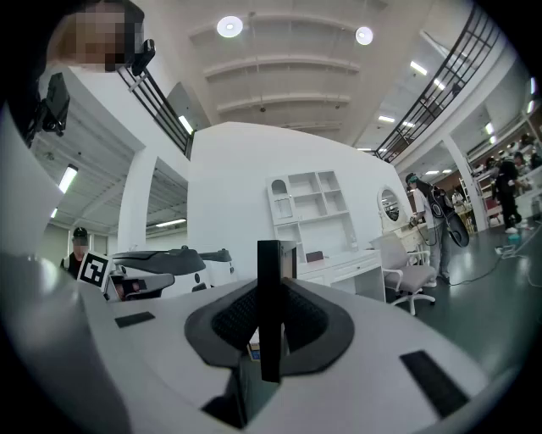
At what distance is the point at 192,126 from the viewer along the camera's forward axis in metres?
2.392

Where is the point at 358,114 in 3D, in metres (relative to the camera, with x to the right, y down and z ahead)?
(2.590, -3.063, 2.788)

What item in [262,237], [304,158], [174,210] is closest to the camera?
[262,237]

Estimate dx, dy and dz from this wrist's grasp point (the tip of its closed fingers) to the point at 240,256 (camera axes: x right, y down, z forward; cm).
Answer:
(-42.5, 50.3, 158.5)

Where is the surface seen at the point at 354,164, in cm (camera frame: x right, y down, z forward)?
(145.4, -92.2, 195.0)

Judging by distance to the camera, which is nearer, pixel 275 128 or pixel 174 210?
pixel 275 128

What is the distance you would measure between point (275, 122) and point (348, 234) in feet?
11.576

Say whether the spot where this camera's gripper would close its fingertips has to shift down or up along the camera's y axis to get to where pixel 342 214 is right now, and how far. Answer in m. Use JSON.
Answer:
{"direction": "up", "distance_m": 0.080}

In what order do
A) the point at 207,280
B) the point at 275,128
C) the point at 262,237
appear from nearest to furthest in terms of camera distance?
the point at 207,280, the point at 262,237, the point at 275,128

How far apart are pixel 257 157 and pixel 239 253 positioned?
5.176ft

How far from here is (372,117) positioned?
266.2cm

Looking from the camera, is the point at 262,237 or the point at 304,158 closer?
the point at 262,237

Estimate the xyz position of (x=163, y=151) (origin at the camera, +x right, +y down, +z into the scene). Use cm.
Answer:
(-161.8, -95.9, 143.1)

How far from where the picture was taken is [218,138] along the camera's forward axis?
7.445 feet

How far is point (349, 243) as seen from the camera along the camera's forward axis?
1.586m

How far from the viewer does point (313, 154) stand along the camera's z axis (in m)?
2.005

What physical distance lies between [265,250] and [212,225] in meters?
1.956

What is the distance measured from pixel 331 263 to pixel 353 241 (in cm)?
52.1

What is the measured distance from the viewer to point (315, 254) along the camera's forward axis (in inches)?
58.54

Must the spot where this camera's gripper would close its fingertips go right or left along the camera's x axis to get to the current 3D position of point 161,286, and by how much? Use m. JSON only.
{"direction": "left", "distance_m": 0.215}

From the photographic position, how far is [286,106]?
280.2cm

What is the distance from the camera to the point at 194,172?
82.43 inches

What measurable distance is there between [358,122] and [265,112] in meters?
2.861

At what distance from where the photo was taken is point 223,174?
2025 mm

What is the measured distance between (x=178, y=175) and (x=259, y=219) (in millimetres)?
1582

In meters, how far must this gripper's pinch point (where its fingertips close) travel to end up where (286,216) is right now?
1.443

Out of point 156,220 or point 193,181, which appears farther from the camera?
point 156,220
